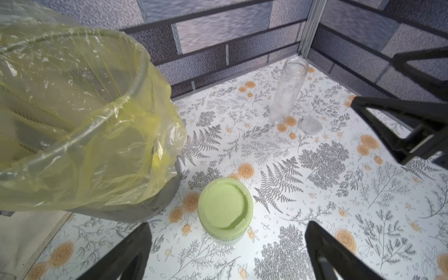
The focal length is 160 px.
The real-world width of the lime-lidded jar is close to 0.078 metres.
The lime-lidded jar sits 0.224 metres from the camera.
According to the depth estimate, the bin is 0.306 metres from the camera.
